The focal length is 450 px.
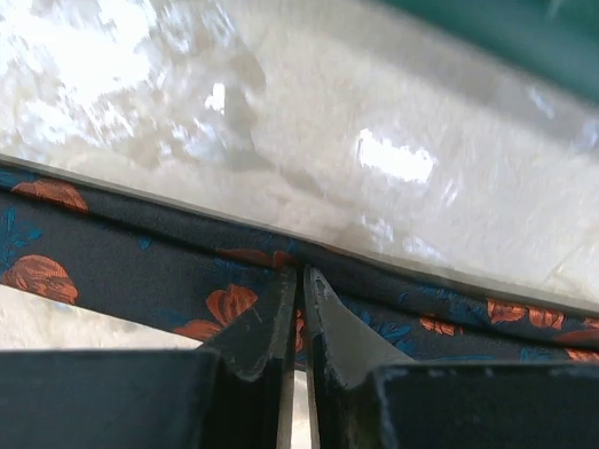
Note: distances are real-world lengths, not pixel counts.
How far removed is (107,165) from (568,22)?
13.1 centimetres

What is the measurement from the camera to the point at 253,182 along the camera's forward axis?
13.7 centimetres

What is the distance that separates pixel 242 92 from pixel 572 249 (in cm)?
11.9

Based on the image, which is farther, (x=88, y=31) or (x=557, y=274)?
(x=557, y=274)

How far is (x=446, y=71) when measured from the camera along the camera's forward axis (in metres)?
0.121

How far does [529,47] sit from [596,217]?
0.063 meters

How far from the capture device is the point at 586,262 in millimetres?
152

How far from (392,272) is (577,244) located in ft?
0.206

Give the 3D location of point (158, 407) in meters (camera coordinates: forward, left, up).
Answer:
(0.033, 0.010, -0.014)

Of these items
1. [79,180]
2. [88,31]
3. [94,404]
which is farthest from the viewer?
[79,180]

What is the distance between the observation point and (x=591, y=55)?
0.116 meters

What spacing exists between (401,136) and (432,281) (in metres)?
0.053

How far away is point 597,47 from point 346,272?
0.305ft

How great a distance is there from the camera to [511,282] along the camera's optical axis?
0.156m

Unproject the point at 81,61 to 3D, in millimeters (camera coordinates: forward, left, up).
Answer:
(119, 58, 43)

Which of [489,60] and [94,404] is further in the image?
[489,60]

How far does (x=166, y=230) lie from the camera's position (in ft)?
0.460

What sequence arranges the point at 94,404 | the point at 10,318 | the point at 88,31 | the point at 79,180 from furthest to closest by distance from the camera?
the point at 10,318 → the point at 79,180 → the point at 88,31 → the point at 94,404

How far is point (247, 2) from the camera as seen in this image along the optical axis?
113 millimetres

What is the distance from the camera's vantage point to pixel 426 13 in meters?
0.114

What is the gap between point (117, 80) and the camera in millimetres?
122

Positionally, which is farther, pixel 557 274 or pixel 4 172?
pixel 557 274

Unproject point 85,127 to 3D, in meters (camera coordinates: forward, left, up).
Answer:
(0.128, 0.061, 0.028)
